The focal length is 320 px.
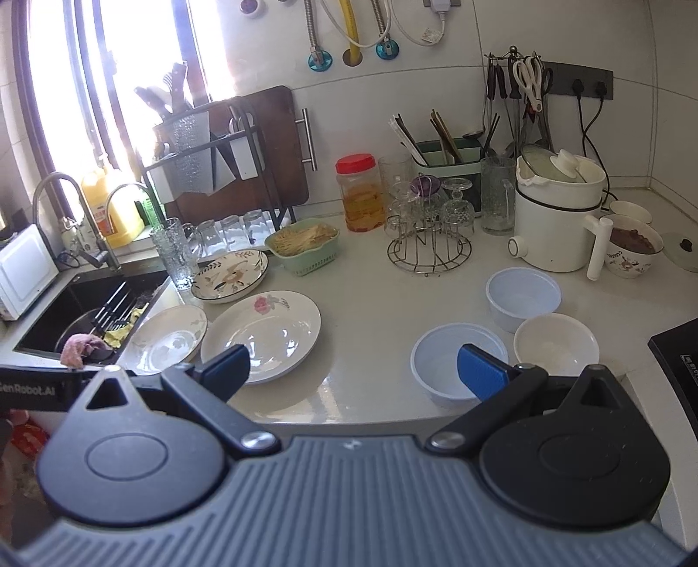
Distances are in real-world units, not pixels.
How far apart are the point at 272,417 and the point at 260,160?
49.7cm

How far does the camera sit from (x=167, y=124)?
1.859ft

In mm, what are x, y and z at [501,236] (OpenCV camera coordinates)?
(313, -66, 640)

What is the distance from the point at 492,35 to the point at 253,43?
570 millimetres

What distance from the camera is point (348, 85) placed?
2.187 ft

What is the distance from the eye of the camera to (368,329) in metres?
0.490

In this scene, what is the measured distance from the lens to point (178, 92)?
524 millimetres

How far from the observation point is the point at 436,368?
1.286 feet

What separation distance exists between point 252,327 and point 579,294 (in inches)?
22.24

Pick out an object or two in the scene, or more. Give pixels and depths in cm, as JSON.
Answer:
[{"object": "cream rounded bowl", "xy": [556, 343], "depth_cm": 37.3}]

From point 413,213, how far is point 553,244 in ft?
0.900

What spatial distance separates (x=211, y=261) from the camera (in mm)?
748

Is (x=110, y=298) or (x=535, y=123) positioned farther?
(x=110, y=298)

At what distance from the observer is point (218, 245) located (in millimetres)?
802

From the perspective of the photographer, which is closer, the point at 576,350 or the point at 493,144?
the point at 576,350

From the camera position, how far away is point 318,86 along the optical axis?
26.35 inches

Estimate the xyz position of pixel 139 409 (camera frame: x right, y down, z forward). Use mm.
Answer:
(-48, 32, 55)

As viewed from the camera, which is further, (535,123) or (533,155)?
(535,123)
